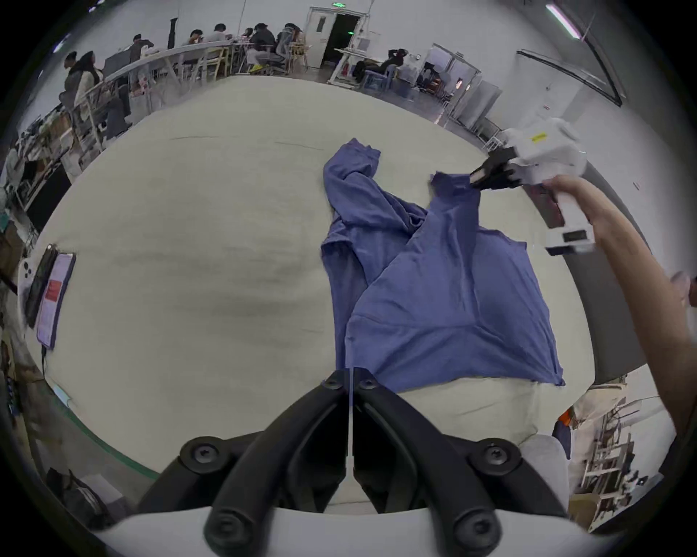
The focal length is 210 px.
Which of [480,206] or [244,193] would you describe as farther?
[480,206]

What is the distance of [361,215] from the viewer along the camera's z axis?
311 millimetres

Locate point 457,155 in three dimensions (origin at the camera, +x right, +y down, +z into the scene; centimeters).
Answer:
(46.6, -53.2, 70.4)

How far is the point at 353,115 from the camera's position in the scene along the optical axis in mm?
577

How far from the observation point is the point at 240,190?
0.909 ft

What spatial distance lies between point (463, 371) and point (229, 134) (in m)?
0.636

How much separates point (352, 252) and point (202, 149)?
0.389 meters

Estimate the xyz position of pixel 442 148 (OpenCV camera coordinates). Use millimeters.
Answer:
(382, -535, 678)

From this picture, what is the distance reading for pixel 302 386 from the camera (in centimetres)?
18.7

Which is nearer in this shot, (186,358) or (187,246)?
(186,358)

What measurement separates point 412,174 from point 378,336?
1.333ft

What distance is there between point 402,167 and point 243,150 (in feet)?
1.201

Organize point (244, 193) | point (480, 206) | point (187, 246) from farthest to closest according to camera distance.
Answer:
point (480, 206)
point (244, 193)
point (187, 246)

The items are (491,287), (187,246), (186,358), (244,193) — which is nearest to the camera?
(186,358)

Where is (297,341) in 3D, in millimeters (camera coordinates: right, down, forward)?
(-53, 66, 207)

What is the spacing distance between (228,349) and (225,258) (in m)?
0.109

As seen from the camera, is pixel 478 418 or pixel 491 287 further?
pixel 491 287

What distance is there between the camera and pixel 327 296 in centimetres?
24.1

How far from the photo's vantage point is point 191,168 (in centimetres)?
27.2

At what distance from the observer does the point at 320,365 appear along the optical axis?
0.202m

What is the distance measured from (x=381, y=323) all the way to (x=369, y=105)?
3.173ft

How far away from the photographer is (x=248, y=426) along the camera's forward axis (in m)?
0.151

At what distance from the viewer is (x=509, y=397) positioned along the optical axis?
0.802ft
